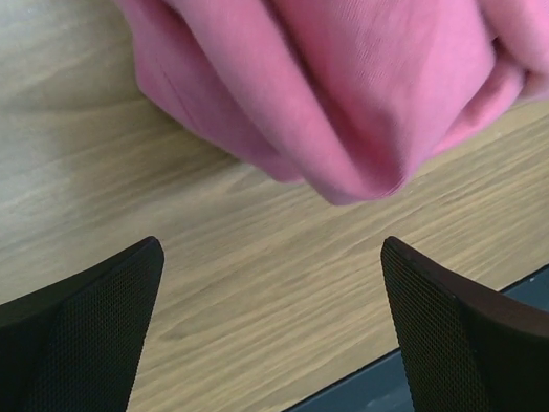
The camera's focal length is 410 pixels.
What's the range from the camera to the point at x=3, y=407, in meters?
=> Around 0.070 m
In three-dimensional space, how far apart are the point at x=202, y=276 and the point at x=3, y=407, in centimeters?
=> Around 14.6 cm
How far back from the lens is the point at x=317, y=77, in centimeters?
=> Around 11.5 cm
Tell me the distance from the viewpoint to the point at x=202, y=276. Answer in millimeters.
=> Around 216 mm
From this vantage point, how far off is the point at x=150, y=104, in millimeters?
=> Around 169 mm
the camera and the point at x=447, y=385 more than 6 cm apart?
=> Yes
